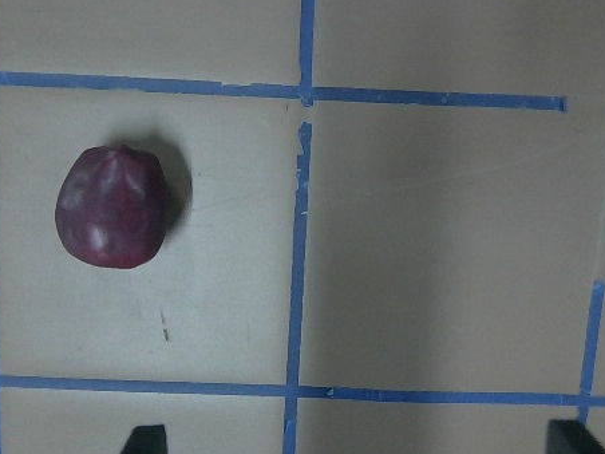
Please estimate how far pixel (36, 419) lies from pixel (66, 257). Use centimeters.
13.9
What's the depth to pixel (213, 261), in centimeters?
48.4
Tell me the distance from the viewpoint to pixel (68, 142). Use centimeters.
46.4
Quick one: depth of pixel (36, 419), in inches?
20.0
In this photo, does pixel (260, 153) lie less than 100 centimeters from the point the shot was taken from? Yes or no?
yes
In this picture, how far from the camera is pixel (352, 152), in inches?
18.4
